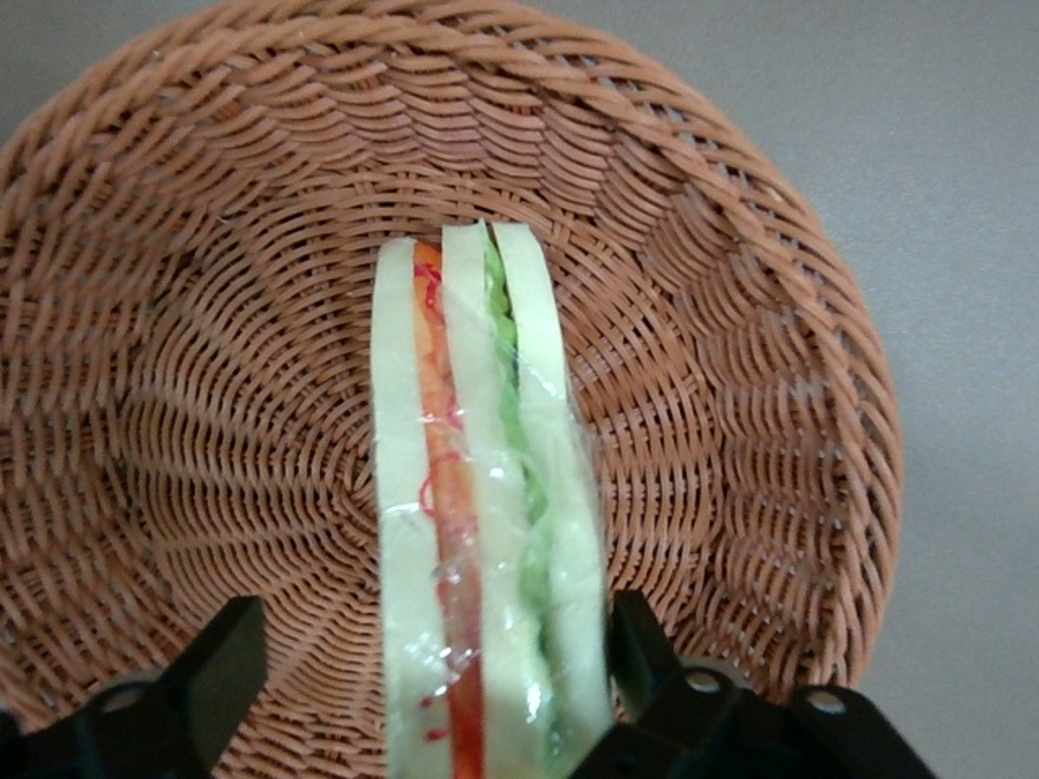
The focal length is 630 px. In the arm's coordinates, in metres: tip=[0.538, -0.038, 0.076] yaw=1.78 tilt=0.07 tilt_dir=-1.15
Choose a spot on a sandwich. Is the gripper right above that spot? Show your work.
Sandwich: pixel (481, 536)
Spot straight below the gripper: (477, 599)
Offset right in the image ≈ 0.005 m
Offset up in the image ≈ 0.028 m
Image right, in the arm's axes = (cos(yaw), sin(yaw)) = (cos(1.78), sin(1.78)) = (-0.208, 0.978)
Image up, in the arm's axes = (-sin(yaw), cos(yaw)) = (-0.978, -0.208)
Move = offset right × image right + offset up × image up = 0.005 × (-0.208, 0.978) + 0.028 × (-0.978, -0.208) = (-0.028, -0.001) m
Target = tip + move = (0.538, -0.038) + (-0.028, -0.001) = (0.510, -0.039) m
Length of the move = √((-0.028)² + (-0.001)²) = 0.028 m
Lined up (within 0.02 m)? 0.028 ≥ 0.02, so no
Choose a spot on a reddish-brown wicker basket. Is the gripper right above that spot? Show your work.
Reddish-brown wicker basket: pixel (179, 374)
Spot straight below the gripper: (477, 599)
Offset right in the image ≈ -0.113 m
Offset up in the image ≈ 0.051 m
Image right, in the arm's axes = (cos(yaw), sin(yaw)) = (cos(1.78), sin(1.78)) = (-0.208, 0.978)
Image up, in the arm's axes = (-sin(yaw), cos(yaw)) = (-0.978, -0.208)
Move = offset right × image right + offset up × image up = -0.113 × (-0.208, 0.978) + 0.051 × (-0.978, -0.208) = (-0.026, -0.121) m
Target = tip + move = (0.538, -0.038) + (-0.026, -0.121) = (0.512, -0.159) m
Length of the move = √((-0.026)² + (-0.121)²) = 0.124 m
Lined up (within 0.02 m)? 0.124 ≥ 0.02, so no
